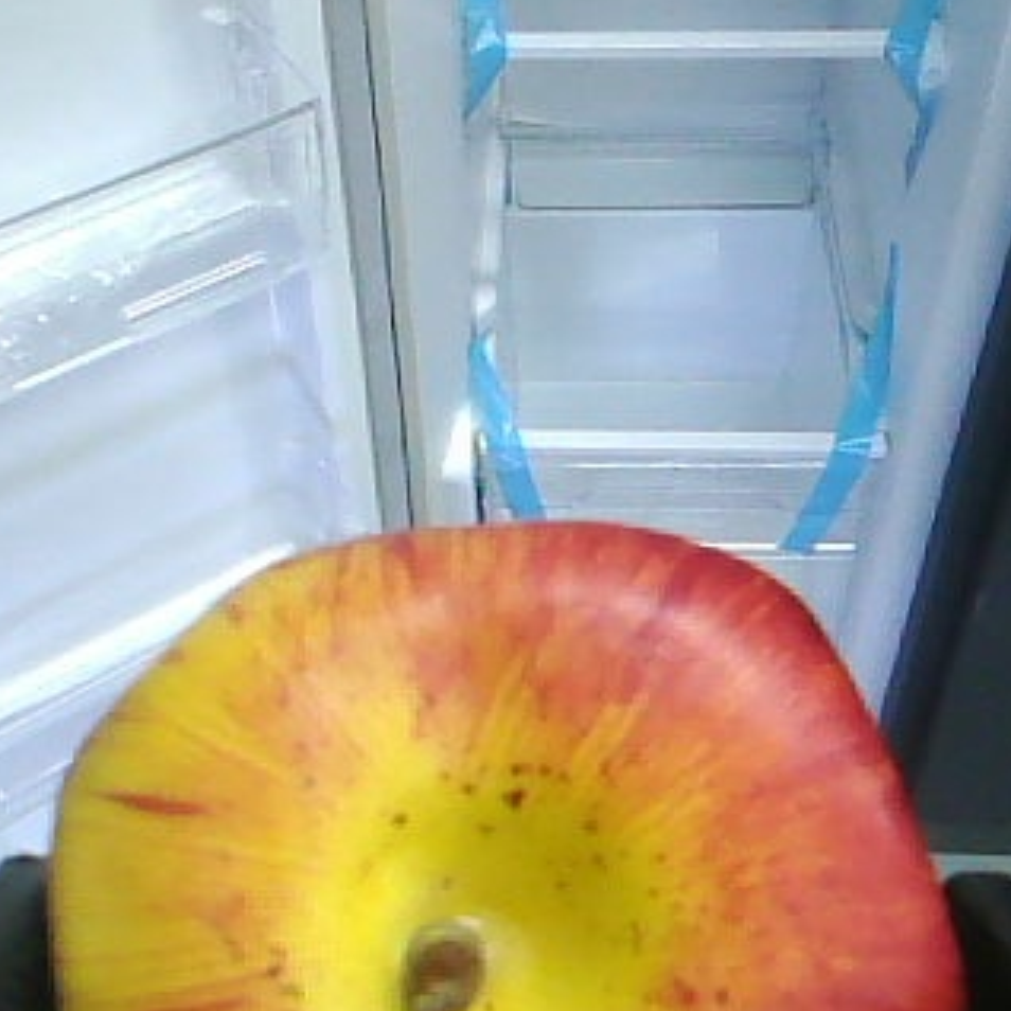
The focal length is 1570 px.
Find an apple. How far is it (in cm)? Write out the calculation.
Position in the image: (510, 955)
Edges: (59, 991), (950, 939)
Size in pixels = sqrt((950 - 59)**2 + (991 - 939)**2) = 893 px
Actual size ~ 5.9 cm
Distance = focal length * actual size / size in pixels = 1570 * 5.9 / 893 = 10.4 cm
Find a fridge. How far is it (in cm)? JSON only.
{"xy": [36, 252], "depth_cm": 65.7}
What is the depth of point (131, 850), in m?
0.10
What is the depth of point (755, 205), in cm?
135.9
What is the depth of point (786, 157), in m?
1.38
